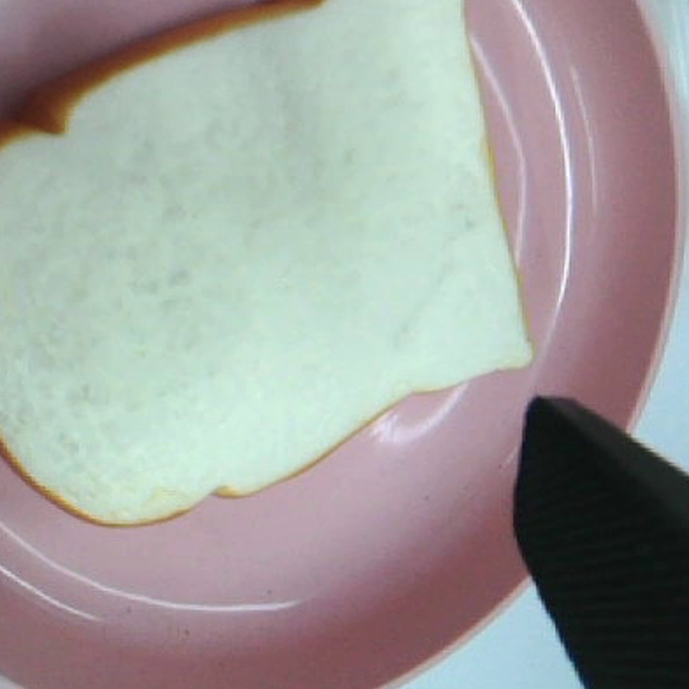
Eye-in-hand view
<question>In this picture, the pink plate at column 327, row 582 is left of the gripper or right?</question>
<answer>right</answer>
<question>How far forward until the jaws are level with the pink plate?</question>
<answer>about 85mm</answer>
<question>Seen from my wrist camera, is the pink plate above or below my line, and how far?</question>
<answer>down 98mm</answer>
